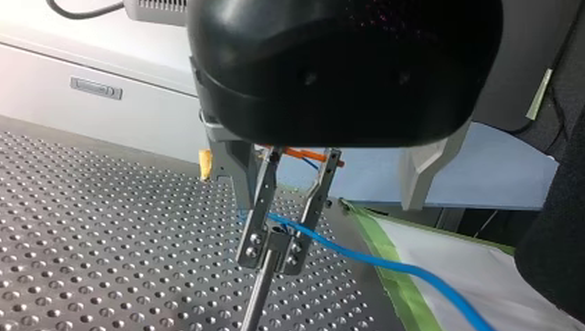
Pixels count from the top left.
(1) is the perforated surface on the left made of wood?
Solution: No, it looks like metal, not wood.
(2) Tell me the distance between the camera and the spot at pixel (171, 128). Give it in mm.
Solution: Around 1071 millimetres.
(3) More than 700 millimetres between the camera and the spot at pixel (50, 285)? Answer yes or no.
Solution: No.
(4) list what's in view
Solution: A black rounded housing, grey gripper parts, a metal bracket with a rod, an orange piece, a blue cable, a perforated metal surface, a white panel with a recessed handle, green tape and a white sheet.
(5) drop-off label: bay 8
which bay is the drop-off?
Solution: Bay 8
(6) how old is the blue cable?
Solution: Can't tell the cable's age from a photo.
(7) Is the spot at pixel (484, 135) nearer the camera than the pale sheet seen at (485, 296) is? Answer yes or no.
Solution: No.
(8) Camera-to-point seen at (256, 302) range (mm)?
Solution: Around 199 millimetres.
